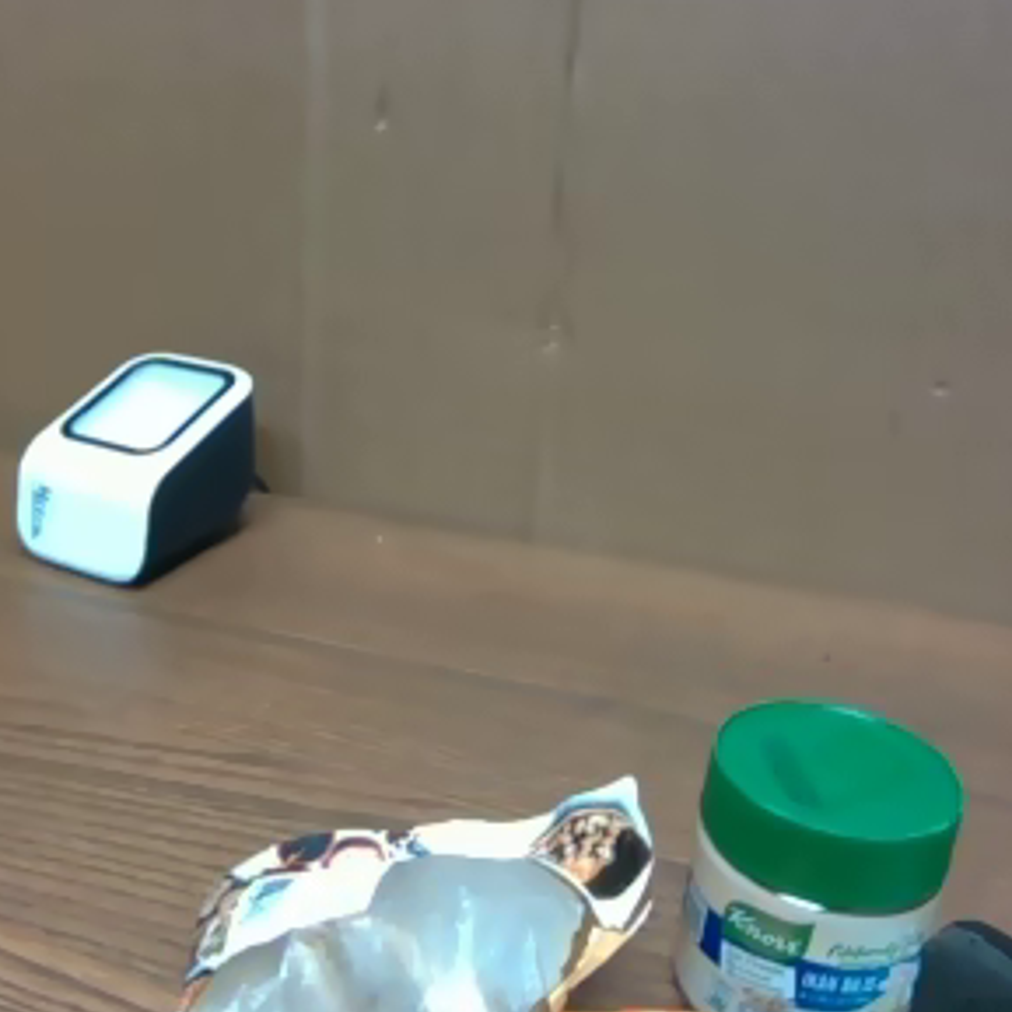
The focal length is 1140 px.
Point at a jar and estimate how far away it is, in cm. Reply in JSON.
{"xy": [828, 859], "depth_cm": 28.5}
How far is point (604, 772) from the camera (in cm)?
44.6
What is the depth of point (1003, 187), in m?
0.502
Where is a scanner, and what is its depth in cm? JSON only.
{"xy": [141, 470], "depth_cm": 56.8}
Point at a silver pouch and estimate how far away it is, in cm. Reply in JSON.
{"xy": [418, 989], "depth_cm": 28.6}
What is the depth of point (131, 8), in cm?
63.7
